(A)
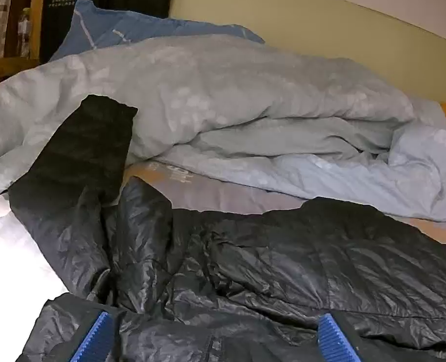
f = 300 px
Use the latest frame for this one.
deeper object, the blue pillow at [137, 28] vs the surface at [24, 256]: The blue pillow at [137, 28].
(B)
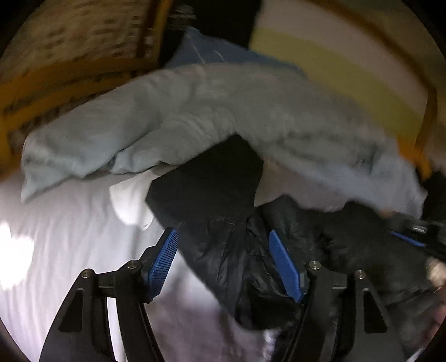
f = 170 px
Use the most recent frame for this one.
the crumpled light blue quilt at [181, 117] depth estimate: 39.5cm.
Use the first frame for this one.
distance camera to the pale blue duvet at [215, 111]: 57.9cm.
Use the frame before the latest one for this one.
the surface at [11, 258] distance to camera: 25.1cm.
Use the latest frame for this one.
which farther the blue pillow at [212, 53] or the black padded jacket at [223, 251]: The blue pillow.
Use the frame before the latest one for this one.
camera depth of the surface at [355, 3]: 88.9cm.
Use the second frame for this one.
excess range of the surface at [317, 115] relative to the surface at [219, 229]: 26.6cm.
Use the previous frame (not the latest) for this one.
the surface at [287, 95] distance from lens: 62.0cm.
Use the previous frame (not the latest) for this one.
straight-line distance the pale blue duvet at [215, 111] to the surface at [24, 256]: 43.0cm.
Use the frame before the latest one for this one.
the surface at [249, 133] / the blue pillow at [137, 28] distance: 59.4cm.
